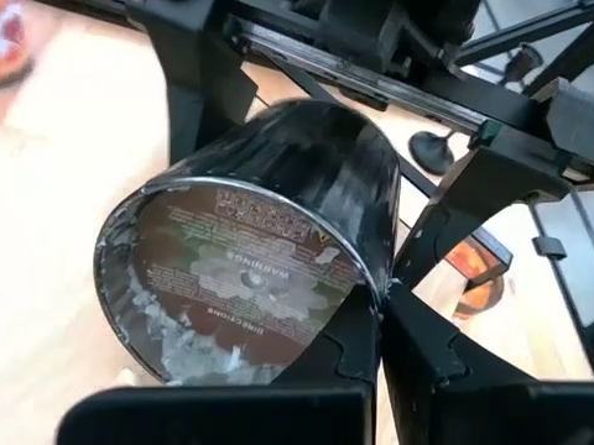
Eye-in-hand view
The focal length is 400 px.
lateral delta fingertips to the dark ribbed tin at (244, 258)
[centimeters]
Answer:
3.9 centimeters to the left to line up with the dark ribbed tin at (244, 258).
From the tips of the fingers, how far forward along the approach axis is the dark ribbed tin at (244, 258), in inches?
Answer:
0.8 inches or so.
